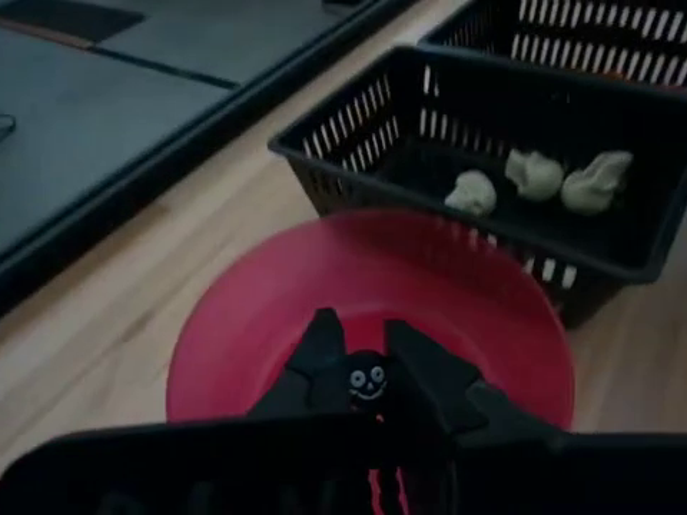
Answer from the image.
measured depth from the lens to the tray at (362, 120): 24.2 cm
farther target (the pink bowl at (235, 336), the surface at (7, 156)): The surface at (7, 156)
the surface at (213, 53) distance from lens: 240.4 cm
